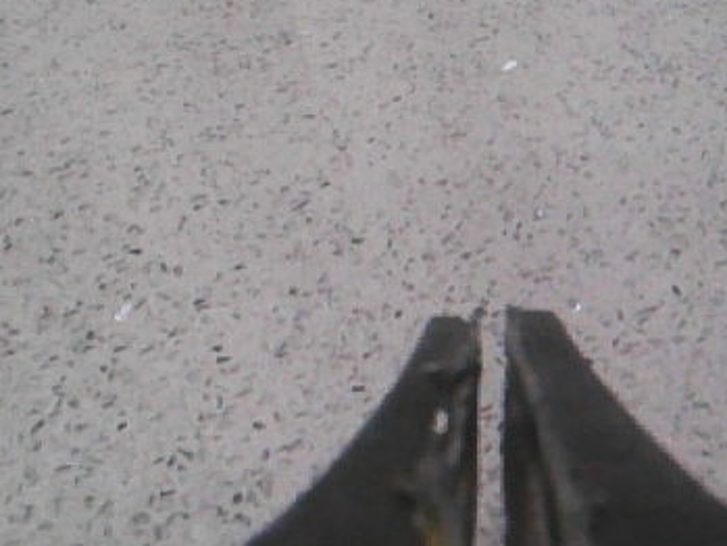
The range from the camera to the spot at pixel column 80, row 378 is 19.8 cm.
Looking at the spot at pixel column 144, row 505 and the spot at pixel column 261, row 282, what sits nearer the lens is the spot at pixel column 144, row 505.
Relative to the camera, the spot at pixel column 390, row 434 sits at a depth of 8.6 cm.
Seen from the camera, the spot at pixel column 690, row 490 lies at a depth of 7.6 cm.
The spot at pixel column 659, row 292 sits 19.7 cm from the camera.
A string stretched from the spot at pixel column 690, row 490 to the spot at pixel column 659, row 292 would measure 12.5 cm.
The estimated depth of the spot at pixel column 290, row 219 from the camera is 22.7 cm.
